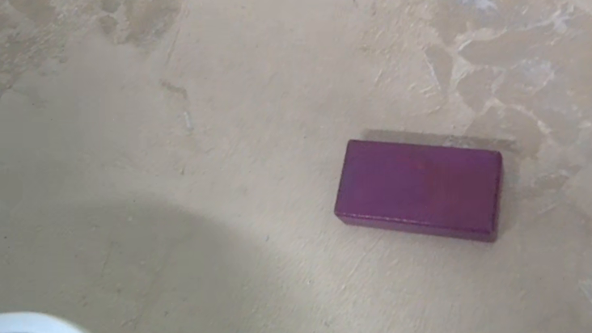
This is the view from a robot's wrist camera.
After spinning the image a full circle, would the purple brick near (x=420, y=189) lie right or left of centre?
A) right
B) left
A) right
If you kept only the pixel columns with index above width / 2, would the purple brick near (x=420, y=189) still be visible?
A) no
B) yes
B) yes
